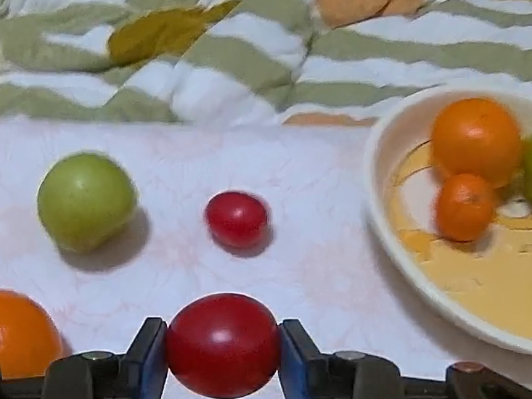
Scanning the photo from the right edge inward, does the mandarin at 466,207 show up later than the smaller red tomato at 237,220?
no
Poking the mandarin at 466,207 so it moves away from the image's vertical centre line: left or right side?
left
